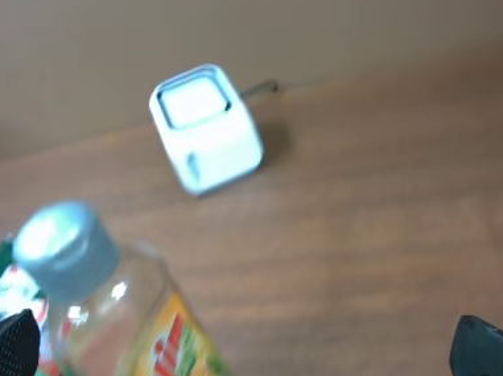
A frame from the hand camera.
Q1. When the gripper slides sideways to push the bottle at 131,325, which side of the gripper leads, right or left, from the camera's view?
A1. left

Q2. Treating the picture as a map oriented with north at the top, which is further south: the bottle at 131,325 or the scanner?
A2. the bottle

